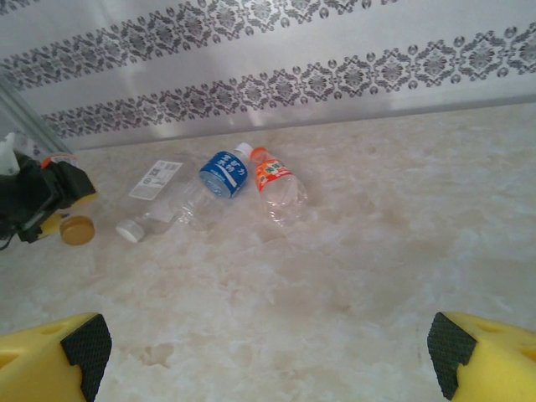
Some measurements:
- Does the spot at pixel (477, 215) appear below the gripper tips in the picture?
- no
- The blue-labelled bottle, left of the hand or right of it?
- left
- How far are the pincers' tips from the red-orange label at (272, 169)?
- 0.369 m
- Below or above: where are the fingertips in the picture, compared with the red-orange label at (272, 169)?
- below
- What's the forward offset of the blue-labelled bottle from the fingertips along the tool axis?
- 0.389 m
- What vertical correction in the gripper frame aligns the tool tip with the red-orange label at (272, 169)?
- 0.081 m down
